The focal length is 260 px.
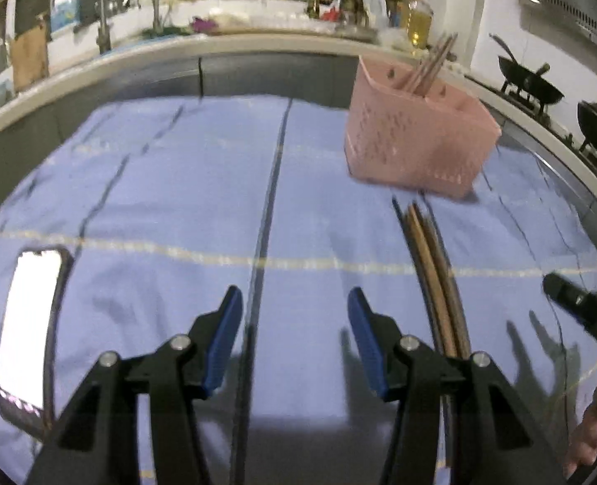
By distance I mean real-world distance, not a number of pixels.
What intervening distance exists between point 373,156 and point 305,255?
0.415ft

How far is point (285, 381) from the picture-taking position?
0.132 metres

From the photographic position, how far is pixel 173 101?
351 millimetres

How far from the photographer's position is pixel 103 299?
0.140 metres

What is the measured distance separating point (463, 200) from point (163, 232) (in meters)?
0.327

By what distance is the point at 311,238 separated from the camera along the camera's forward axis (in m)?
0.201

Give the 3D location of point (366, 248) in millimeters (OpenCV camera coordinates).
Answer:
(55, 5, 202)

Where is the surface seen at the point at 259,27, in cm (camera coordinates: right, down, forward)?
(-10.9, -60.4, 52.7)

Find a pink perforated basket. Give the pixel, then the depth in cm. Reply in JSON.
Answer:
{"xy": [417, 138], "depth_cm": 21.3}

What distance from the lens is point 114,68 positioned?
0.342m

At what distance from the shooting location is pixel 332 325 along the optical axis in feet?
0.520

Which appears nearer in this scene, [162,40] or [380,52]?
[162,40]

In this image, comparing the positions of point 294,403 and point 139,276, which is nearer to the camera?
point 294,403

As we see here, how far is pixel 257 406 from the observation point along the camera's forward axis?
121 mm

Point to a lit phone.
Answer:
(30, 337)

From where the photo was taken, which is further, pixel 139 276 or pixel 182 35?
pixel 182 35

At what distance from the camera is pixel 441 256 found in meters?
0.201

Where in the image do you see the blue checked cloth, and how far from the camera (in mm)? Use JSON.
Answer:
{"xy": [191, 204], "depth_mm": 204}

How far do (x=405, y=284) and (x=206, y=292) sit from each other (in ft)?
0.480

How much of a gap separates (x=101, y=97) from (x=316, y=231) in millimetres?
575

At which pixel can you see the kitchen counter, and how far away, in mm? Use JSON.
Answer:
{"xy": [166, 51], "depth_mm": 380}
